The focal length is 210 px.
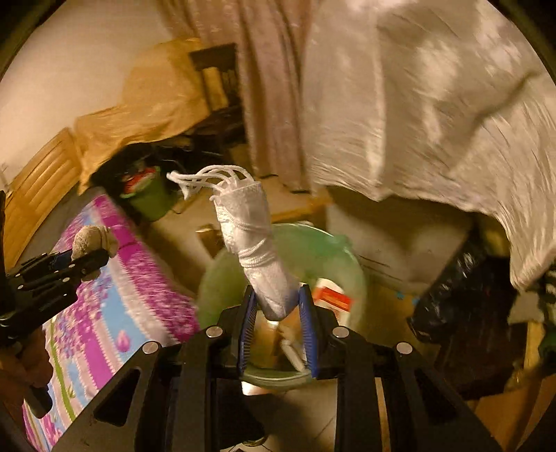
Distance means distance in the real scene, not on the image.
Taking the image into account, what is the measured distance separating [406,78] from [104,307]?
2.527 ft

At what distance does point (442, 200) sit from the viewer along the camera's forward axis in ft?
1.182

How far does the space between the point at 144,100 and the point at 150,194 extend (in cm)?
76.9

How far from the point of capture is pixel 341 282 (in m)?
0.349

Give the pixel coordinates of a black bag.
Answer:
(462, 296)

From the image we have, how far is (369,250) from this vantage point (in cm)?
72.7

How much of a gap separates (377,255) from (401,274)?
5.32 inches

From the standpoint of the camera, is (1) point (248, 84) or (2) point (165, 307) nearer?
(2) point (165, 307)

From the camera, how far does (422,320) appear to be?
0.543 m

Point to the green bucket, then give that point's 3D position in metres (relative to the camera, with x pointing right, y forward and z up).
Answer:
(149, 198), at (-0.893, 1.293, 0.267)

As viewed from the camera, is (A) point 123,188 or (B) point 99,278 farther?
(A) point 123,188

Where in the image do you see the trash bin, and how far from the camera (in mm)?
(313,250), 389 mm

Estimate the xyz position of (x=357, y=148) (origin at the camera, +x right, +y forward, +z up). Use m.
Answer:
(0.142, 0.336, 0.156)

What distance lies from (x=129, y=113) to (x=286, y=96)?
120.7 centimetres

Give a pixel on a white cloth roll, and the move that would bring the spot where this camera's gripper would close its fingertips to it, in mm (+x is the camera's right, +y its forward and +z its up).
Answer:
(254,243), offset (-14, -12, 33)

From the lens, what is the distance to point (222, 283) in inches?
14.60

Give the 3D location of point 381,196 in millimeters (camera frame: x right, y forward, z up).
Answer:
(179, 335, 69)

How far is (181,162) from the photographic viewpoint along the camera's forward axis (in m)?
1.441

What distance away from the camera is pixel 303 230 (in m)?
0.379

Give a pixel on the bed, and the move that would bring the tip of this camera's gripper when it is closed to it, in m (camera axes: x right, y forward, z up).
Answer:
[132,306], offset (-0.290, 0.210, -0.102)

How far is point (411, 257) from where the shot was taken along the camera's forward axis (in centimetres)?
62.6

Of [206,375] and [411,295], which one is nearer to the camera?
[206,375]
